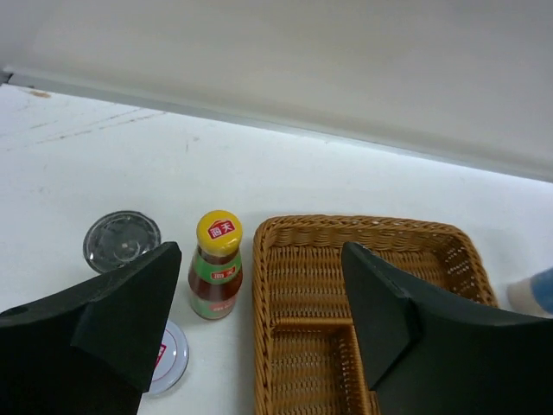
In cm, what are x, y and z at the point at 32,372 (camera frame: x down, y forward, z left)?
(2.9, 6.0, 4.3)

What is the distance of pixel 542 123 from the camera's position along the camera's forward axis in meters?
0.54

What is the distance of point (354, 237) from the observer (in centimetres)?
44.2

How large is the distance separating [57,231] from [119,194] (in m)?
0.09

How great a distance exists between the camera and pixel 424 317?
0.226 ft

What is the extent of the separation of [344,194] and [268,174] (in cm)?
12.1

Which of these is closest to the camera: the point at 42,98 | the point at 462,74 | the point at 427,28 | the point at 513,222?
the point at 427,28

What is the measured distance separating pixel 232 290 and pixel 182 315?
0.11m

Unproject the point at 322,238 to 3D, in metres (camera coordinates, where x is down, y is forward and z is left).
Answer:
(0.033, 0.437, -0.068)

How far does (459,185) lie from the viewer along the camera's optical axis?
573 mm

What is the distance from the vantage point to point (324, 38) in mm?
443

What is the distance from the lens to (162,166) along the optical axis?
484 mm

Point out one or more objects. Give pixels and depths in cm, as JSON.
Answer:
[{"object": "white lid", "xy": [173, 354], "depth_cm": 28.3}]

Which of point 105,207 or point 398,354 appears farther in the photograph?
point 105,207

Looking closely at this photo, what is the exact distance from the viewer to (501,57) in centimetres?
44.6

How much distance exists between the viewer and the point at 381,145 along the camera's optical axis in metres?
0.59

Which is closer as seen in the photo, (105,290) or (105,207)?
(105,290)

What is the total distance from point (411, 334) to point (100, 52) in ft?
1.85
